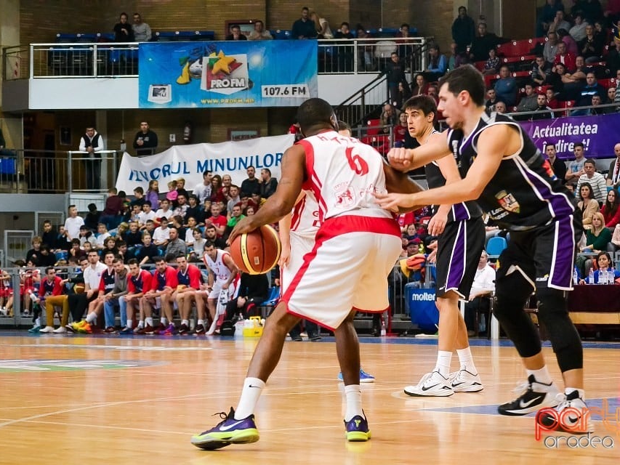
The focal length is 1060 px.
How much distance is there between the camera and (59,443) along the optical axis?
5.02 m

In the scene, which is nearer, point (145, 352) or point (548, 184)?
point (548, 184)

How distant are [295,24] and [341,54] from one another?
174cm

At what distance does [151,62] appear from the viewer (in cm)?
2771

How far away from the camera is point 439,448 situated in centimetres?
476

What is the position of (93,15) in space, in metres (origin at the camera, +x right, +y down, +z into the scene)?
(-6.67, -6.68, 32.76)

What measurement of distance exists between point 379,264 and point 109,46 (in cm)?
2486

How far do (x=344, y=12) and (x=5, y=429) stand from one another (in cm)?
2591

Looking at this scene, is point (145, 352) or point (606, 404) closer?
point (606, 404)

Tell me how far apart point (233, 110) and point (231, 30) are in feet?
7.54

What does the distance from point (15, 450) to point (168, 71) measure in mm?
23594

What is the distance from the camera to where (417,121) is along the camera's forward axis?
25.7 feet

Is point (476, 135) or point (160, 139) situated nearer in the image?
point (476, 135)

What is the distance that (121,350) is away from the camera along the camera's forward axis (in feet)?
45.7

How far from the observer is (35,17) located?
31.6 meters

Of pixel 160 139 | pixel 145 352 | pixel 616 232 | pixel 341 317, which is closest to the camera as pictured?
pixel 341 317

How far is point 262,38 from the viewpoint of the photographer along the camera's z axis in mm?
28262

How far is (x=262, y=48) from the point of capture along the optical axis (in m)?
27.0

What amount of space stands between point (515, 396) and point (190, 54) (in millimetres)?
21560

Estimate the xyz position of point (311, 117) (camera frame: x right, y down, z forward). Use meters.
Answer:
(0.01, -0.60, 5.54)

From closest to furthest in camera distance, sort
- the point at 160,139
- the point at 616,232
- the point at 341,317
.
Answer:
the point at 341,317 < the point at 616,232 < the point at 160,139

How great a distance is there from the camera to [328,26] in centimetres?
2860

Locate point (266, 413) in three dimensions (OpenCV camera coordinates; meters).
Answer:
(-0.26, 1.08, 6.34)
